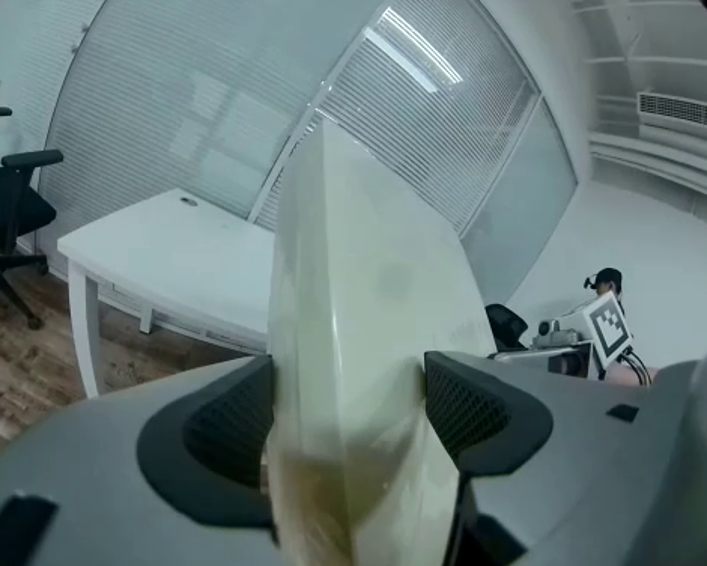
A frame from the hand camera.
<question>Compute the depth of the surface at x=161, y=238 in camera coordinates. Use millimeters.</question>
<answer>441 millimeters.</answer>
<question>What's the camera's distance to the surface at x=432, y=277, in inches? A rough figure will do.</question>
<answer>5 inches.</answer>
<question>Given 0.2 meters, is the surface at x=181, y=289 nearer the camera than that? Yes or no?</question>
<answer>No.</answer>
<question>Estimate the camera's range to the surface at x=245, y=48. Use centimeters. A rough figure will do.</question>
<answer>52 centimeters.</answer>
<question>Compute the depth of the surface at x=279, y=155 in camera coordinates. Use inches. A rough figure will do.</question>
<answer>31 inches.</answer>
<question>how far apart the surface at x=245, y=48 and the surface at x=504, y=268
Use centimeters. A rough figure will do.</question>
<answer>210 centimeters.</answer>
